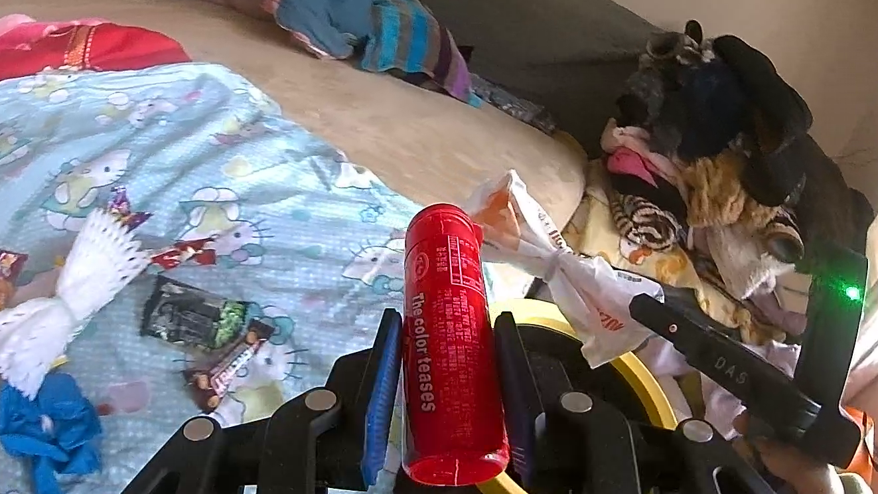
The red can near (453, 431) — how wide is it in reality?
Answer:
2.4 centimeters
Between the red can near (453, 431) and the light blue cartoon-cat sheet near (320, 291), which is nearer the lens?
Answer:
the red can
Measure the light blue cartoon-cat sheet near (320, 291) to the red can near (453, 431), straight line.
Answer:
27.7 centimeters
